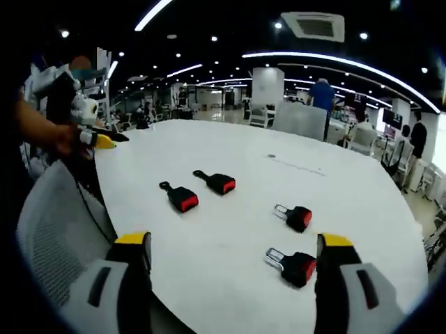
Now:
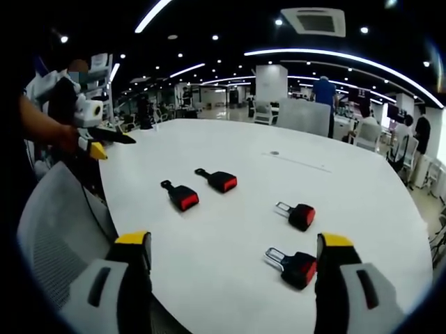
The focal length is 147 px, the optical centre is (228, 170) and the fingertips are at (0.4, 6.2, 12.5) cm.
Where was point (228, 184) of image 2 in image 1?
[227, 186]
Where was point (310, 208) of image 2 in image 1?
[307, 210]
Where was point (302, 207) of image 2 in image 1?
[300, 209]
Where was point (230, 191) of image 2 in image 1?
[229, 192]
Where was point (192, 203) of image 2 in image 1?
[192, 204]
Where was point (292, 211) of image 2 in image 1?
[290, 213]
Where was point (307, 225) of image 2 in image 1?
[305, 227]
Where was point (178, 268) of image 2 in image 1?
[176, 269]
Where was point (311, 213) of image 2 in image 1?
[308, 216]
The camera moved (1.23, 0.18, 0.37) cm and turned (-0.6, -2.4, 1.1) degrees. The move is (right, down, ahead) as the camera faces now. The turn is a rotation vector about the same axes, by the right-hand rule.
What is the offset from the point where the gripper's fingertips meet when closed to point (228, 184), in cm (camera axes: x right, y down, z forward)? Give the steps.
Match in image 1: (227, 186)
Lens distortion: small
Without the rotation = (227, 186) rotated by (0.6, 2.4, -1.1) degrees = (233, 184)
Parallax in x = 233 − 228 = 5 px, too small to triangulate
Depth ≈ 36.6 cm
Right of the camera = (x − centre x) × depth ÷ focal length = (228 − 228) × 36.6 ÷ 147 = 0.0 cm
Down from the camera = (y − centre y) × depth ÷ focal length = (184 − 170) × 36.6 ÷ 147 = 3.5 cm
From the fingertips = (right, down, depth) − fingertips = (0.0, 3.5, 36.6) − (0.4, 6.2, 12.5) = (-0.4, -2.7, 24.1) cm
Is that point where the fingertips would close? no
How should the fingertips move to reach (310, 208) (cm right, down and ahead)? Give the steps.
Match in image 1: (307, 210)
Lens distortion: too large to triangulate
Depth ≈ 25.9 cm
Right of the camera ≈ 16.6 cm
Down from the camera ≈ 7.6 cm
From the fingertips = (right, down, depth) − fingertips = (16.6, 7.6, 25.9) − (0.4, 6.2, 12.5) = (16.2, 1.4, 13.4) cm
Is that point where the fingertips would close? no
